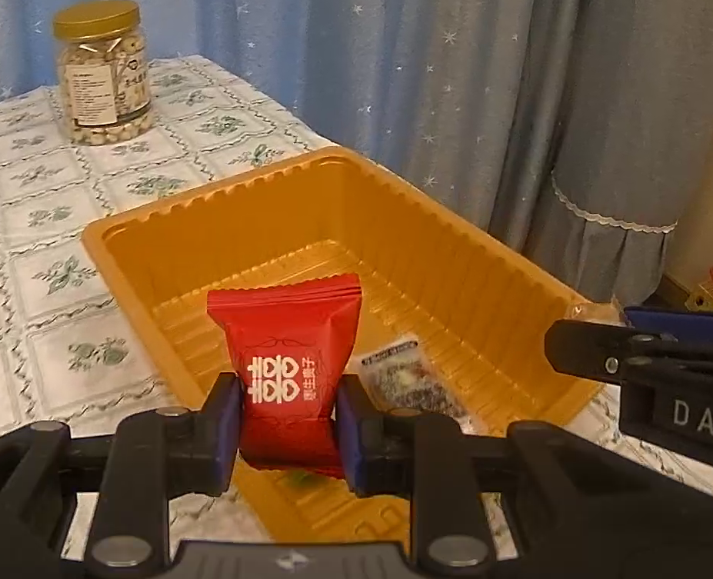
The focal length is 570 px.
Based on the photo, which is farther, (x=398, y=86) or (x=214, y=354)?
(x=398, y=86)

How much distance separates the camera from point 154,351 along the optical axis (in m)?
0.263

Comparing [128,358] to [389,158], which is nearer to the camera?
[128,358]

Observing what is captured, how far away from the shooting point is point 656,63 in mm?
1017

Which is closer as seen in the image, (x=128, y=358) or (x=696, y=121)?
(x=128, y=358)

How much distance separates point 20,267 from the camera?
386 millimetres

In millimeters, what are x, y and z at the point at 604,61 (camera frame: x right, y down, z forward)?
(555, -480, 1103)

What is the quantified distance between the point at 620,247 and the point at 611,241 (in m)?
0.032

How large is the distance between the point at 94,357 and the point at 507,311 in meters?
0.257

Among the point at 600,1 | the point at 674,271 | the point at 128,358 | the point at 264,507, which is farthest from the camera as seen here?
the point at 674,271

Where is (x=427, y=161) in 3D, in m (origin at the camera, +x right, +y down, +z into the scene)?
(0.177, -0.312, 1.385)

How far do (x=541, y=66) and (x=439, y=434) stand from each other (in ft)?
4.390

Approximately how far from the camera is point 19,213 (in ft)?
1.441

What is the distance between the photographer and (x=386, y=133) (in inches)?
49.28

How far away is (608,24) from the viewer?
41.73 inches

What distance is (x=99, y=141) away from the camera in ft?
1.780

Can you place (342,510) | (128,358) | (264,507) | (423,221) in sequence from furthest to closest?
(423,221)
(128,358)
(342,510)
(264,507)

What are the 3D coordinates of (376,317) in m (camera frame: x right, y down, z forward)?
(0.014, 0.019, 0.391)

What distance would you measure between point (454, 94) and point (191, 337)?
1.098m

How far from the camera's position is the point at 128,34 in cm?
50.6

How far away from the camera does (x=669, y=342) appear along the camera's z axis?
0.143 meters

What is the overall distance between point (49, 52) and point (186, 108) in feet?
0.978

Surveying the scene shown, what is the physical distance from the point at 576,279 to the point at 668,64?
572 millimetres
